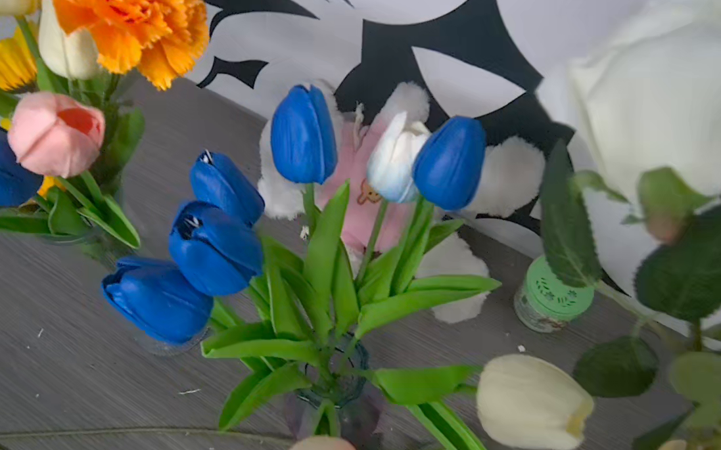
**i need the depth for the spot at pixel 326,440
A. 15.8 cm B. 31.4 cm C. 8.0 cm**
A

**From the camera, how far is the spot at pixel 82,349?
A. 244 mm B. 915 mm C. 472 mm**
C

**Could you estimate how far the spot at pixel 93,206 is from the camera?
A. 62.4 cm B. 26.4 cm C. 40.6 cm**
B

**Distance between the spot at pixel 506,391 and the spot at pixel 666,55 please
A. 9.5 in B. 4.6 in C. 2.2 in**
B

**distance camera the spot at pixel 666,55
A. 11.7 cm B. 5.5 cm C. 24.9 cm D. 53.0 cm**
A

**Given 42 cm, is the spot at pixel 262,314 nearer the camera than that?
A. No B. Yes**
B

